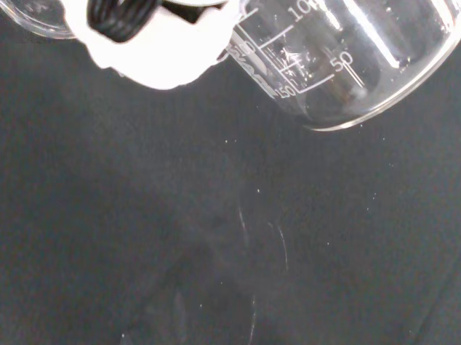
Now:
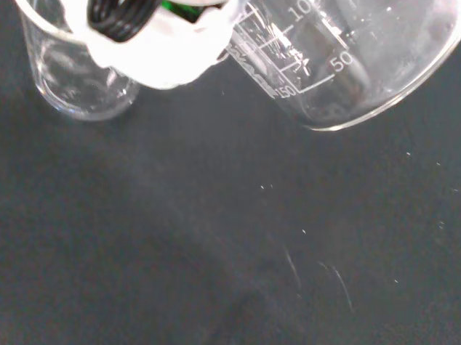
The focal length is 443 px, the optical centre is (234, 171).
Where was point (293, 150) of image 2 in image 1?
[262, 104]
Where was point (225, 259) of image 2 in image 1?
[180, 211]
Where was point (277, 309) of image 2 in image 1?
[222, 264]
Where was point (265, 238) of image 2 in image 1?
[221, 193]
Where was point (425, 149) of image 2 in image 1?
[377, 121]
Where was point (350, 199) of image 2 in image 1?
[305, 162]
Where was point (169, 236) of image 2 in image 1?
[124, 181]
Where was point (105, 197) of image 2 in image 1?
[56, 128]
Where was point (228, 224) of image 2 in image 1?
[187, 175]
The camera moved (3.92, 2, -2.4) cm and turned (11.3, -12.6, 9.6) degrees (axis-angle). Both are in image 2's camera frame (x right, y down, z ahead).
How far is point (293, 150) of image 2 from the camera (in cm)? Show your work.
In image 1: (262, 104)
Lens distortion: small
With the camera's turn undone = (262, 104) rotated by (-11.3, 12.6, -9.6) degrees = (357, 179)
Parallax in x = 357 - 293 = 64 px
Pixels from centre = 357 - 234 = 123 px
Depth = (focal length * move right - pixels from centre * move ahead) / parallax = (443 * 3.92 - 123 * (-2.4)) / 64 = (1736.56 - (-295.2)) / 64 = 2031.76 / 64 = 31.7 cm
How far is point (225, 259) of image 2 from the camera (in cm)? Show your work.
In image 1: (180, 211)
Lens distortion: small
With the camera's turn undone = (180, 211) rotated by (-11.3, 12.6, -9.6) degrees = (293, 302)
Parallax in x = 293 - 225 = 68 px
Pixels from centre = 293 - 234 = 59 px
Depth = (focal length * move right - pixels from centre * move ahead) / parallax = (443 * 3.92 - 59 * (-2.4)) / 68 = (1736.56 - (-141.6)) / 68 = 1878.16 / 68 = 27.6 cm
